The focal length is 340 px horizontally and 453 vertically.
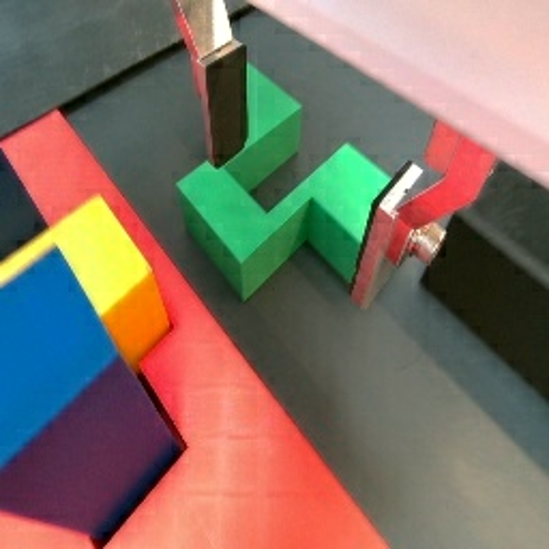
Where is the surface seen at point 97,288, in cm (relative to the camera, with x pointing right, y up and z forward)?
(-5.5, -0.3, 10.7)

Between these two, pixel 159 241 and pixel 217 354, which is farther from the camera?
pixel 159 241

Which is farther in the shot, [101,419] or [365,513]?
[365,513]

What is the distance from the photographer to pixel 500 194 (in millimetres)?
216

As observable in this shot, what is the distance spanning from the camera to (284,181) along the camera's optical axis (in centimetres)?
24.7

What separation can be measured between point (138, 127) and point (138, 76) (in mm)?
58

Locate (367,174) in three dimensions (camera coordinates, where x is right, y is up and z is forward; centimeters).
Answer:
(6.2, 4.7, 20.7)

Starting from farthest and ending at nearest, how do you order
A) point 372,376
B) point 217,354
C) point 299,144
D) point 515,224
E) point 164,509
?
1. point 299,144
2. point 515,224
3. point 372,376
4. point 217,354
5. point 164,509

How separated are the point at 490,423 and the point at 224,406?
0.465 ft

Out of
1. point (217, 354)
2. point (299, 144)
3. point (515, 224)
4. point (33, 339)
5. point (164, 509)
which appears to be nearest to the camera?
point (33, 339)

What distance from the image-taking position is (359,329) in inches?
7.66

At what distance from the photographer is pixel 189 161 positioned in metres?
0.255

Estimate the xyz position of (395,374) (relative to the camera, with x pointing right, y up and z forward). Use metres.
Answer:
(0.070, -0.040, 0.183)

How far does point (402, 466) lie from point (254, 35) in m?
0.318

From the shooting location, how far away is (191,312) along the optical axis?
0.136 metres

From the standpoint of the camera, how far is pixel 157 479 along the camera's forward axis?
11.4 centimetres

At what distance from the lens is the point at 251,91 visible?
24.5 cm

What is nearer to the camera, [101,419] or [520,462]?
[101,419]

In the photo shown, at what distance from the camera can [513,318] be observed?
171mm

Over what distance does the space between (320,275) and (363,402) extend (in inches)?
2.49

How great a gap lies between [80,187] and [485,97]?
6.68 inches

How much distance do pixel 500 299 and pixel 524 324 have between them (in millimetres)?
14

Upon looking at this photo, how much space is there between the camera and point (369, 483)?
0.158 meters
